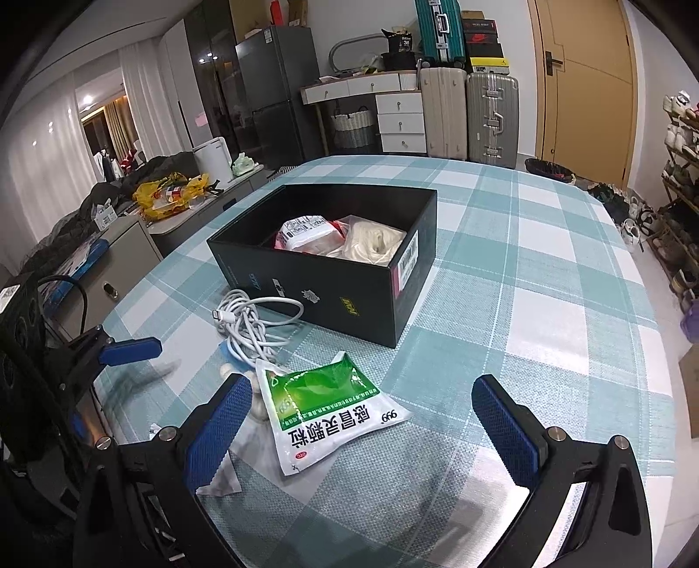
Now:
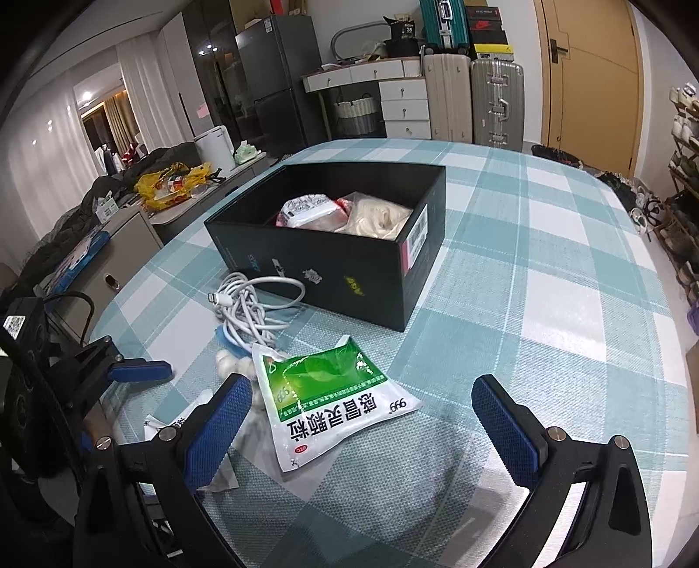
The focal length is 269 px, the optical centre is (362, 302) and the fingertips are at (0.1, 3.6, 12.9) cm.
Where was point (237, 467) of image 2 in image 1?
[239, 471]
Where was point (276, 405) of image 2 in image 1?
[278, 415]
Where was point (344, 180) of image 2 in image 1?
[340, 202]
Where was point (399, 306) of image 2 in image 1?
[391, 325]
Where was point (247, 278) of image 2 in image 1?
[248, 296]
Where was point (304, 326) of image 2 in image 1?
[302, 342]
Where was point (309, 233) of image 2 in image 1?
[308, 257]
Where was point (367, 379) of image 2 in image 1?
[361, 392]
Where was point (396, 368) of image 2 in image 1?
[388, 382]
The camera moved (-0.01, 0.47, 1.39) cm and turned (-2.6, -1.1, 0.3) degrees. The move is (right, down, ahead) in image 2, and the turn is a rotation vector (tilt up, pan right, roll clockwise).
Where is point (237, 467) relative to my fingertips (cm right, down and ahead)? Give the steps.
Same point in image 1: (239, 471)
Lens distortion: too large to triangulate
Depth ≈ 12.9 cm
Right of the camera ≈ -7.7 cm
Down from the camera ≈ 10.1 cm
Offset = (right, down, depth) − fingertips = (-7.7, 10.1, 12.9) − (0.1, 3.6, 12.9) = (-7.8, 6.5, 0.0) cm
Is that point where the fingertips would close? no
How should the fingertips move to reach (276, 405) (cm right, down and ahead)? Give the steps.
Same point in image 1: (278, 415)
Lens distortion: too large to triangulate
Depth ≈ 12.0 cm
Right of the camera ≈ -4.2 cm
Down from the camera ≈ 5.0 cm
Offset = (right, down, depth) − fingertips = (-4.2, 5.0, 12.0) − (0.1, 3.6, 12.9) = (-4.3, 1.4, -0.9) cm
Is that point where the fingertips would close? maybe
